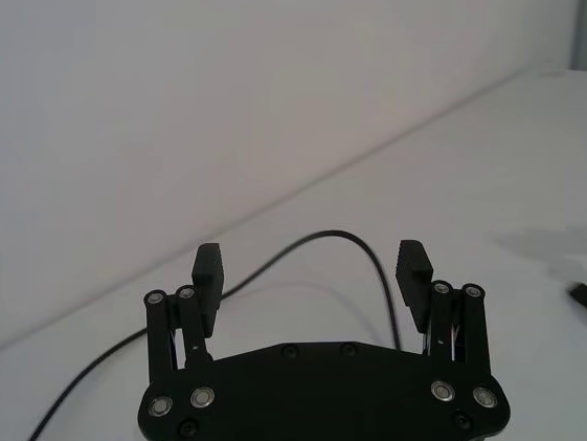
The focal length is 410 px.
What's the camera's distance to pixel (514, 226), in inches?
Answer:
15
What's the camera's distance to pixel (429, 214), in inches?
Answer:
17
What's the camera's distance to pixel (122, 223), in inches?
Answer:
16
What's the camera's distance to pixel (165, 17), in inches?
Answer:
15
